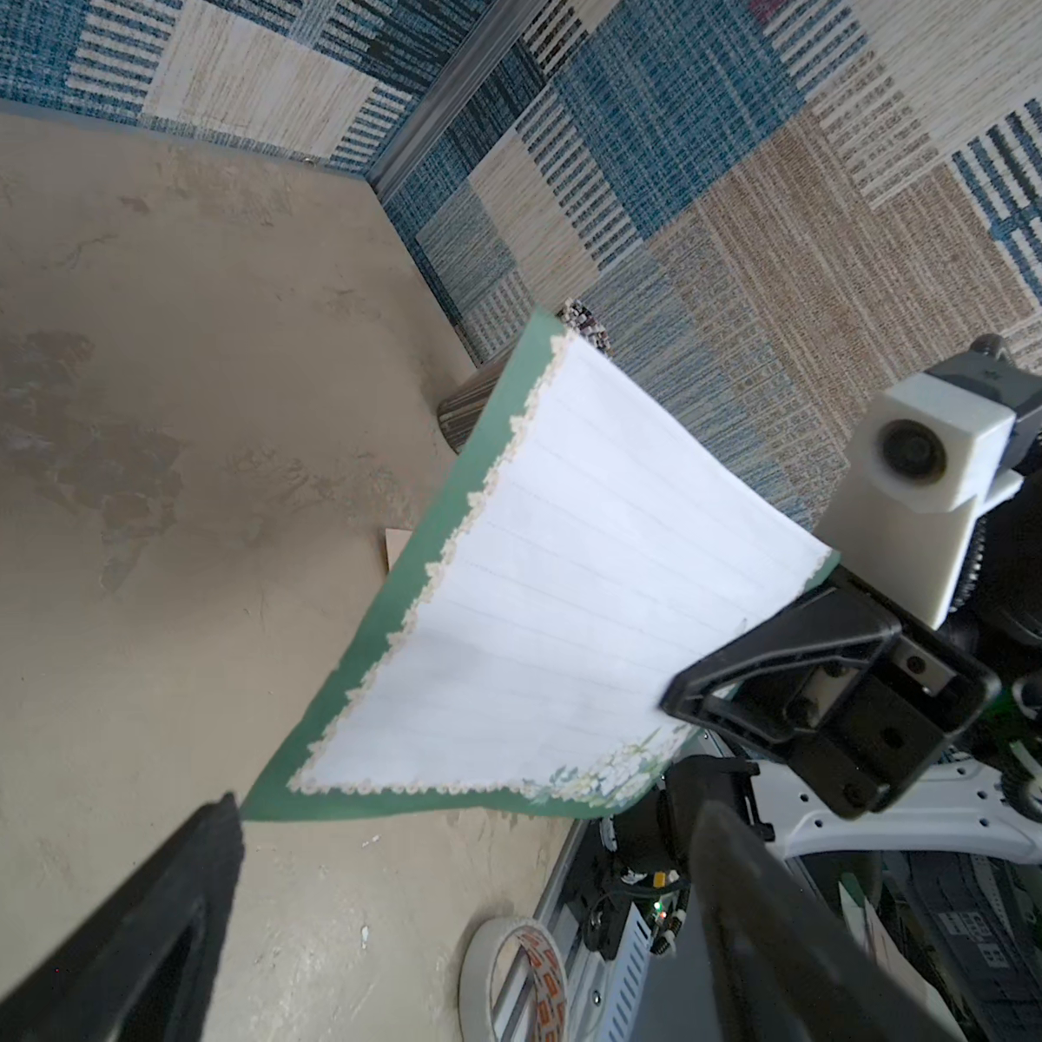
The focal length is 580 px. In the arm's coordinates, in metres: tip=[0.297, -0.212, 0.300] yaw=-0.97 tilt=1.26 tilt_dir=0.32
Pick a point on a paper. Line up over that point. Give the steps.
Paper: at (592, 558)
Going straight down, the gripper lands at: (30, 959)
Gap right in the image: about 0.034 m
Gap up in the image: about 0.060 m
Image right, in the arm's axes = (cos(yaw), sin(yaw)) = (cos(-0.97), sin(-0.97)) = (0.565, -0.825)
Image up, in the arm's axes = (-sin(yaw), cos(yaw)) = (0.825, 0.565)
Move = gap right * image right + gap up * image up = 0.034 * (0.565, -0.825) + 0.060 * (0.825, 0.565) = (0.069, 0.006) m
New position = tip + move = (0.297, -0.212) + (0.069, 0.006) = (0.366, -0.206) m
Length of the move = sqrt(0.069^2 + 0.006^2) = 0.069 m
Lined up already (within 0.02 m)? 0.069 >= 0.02, so no
